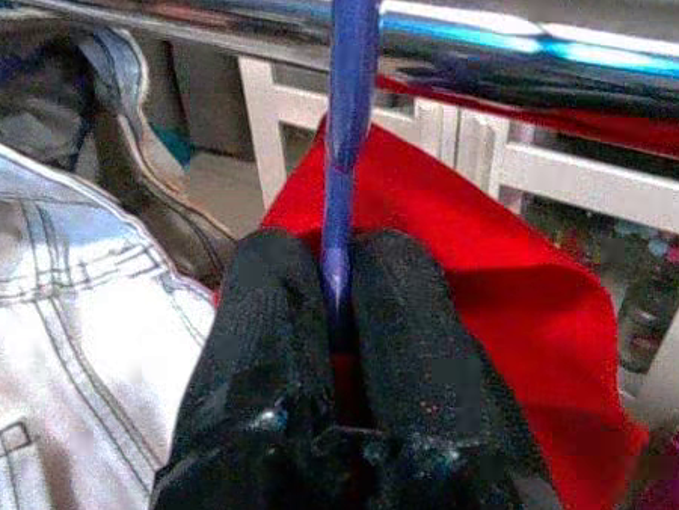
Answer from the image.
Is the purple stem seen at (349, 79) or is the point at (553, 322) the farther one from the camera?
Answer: The point at (553, 322)
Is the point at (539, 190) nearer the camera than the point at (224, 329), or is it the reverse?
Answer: The point at (224, 329)
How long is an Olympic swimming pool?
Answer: 50 metres
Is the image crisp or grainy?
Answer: The image is grainy and not very crisp.
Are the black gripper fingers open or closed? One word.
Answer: Closed
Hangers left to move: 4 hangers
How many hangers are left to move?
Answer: There are 4 hangers left to move.
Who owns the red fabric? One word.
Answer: Unknown
